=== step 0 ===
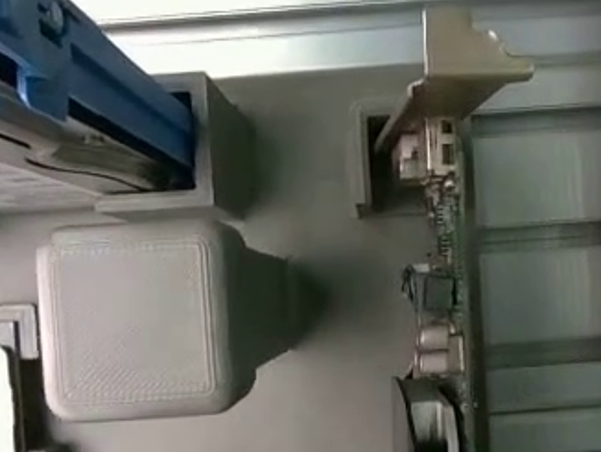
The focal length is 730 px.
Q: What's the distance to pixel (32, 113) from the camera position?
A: about 0.134 m
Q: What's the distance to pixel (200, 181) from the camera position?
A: about 0.211 m
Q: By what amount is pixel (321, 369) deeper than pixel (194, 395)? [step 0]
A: about 0.137 m
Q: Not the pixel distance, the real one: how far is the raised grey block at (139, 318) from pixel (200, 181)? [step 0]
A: about 0.108 m
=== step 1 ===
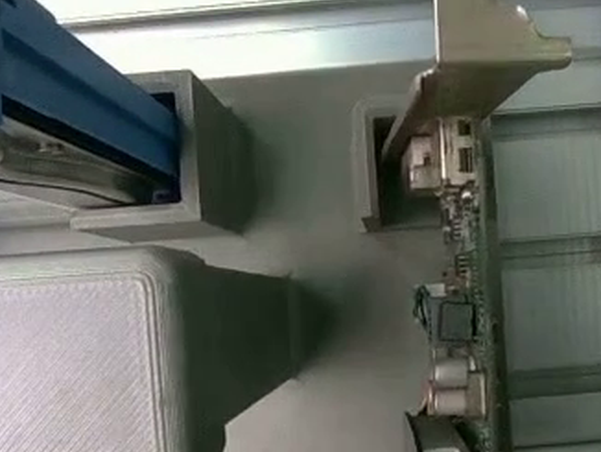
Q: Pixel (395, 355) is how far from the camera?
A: about 0.216 m
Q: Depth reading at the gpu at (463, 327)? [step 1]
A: about 0.145 m
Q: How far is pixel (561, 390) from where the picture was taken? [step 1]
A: about 0.210 m
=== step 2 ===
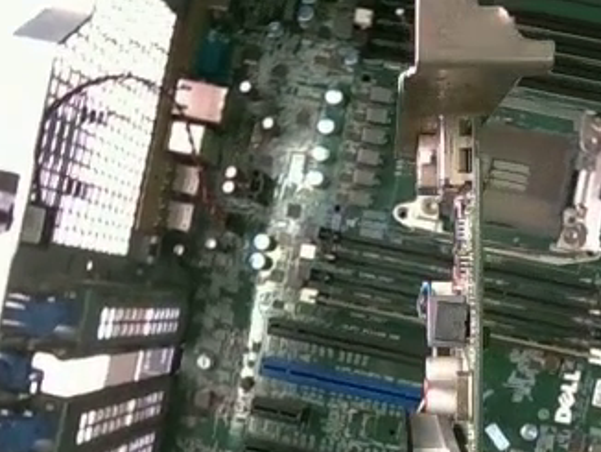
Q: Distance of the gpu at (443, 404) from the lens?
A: about 0.151 m
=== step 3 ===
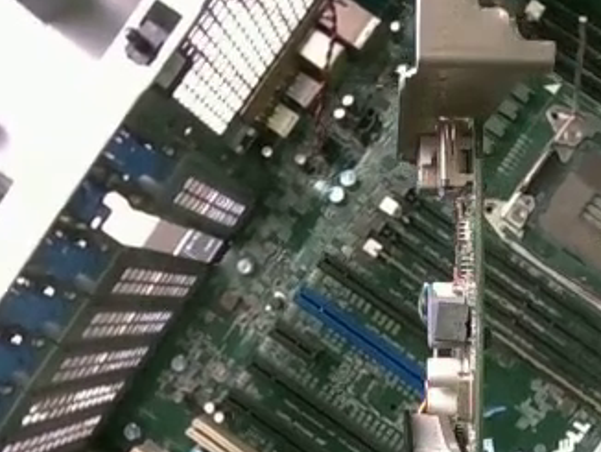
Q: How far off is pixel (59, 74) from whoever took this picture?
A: about 0.412 m
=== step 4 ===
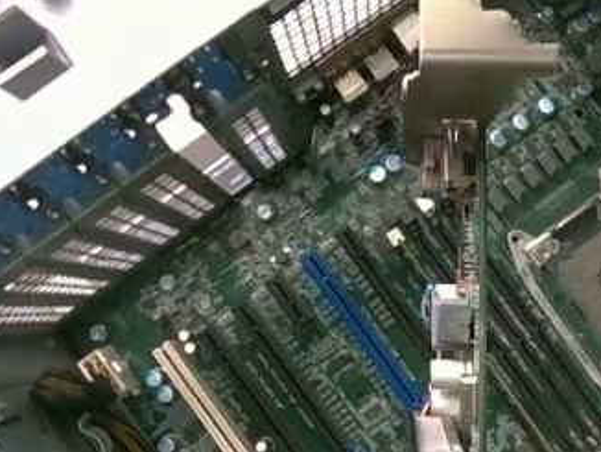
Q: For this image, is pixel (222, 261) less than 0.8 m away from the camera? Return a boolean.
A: true
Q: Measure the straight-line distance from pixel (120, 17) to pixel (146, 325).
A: about 0.160 m
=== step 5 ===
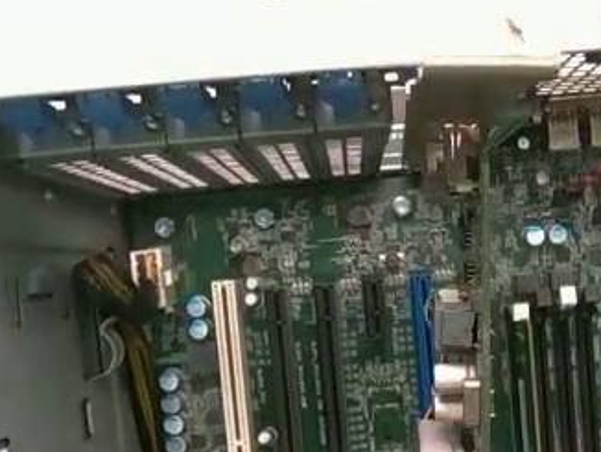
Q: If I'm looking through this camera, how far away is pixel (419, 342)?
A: about 0.297 m
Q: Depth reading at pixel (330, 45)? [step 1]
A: about 0.232 m
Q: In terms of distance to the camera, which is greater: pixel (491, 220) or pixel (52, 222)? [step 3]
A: pixel (491, 220)
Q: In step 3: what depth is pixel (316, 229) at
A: about 0.362 m
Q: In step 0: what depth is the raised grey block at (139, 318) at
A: about 0.107 m
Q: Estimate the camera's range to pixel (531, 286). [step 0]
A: about 0.239 m
